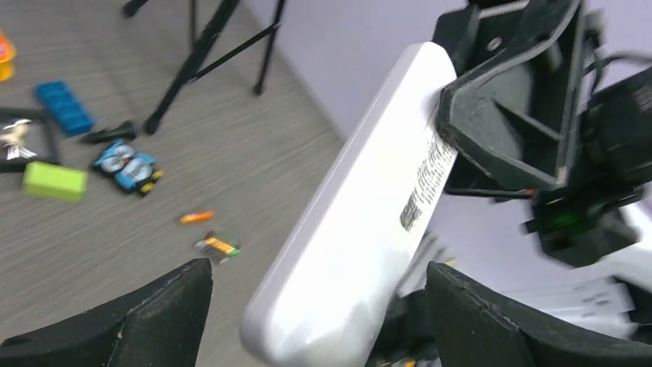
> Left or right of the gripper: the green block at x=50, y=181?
Left for the green block at x=50, y=181.
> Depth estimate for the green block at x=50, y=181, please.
The green block at x=50, y=181 sits about 40.8 centimetres away.
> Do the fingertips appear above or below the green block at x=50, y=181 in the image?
In the image, the fingertips are below the green block at x=50, y=181.
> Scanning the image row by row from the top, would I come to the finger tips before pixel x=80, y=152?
No.
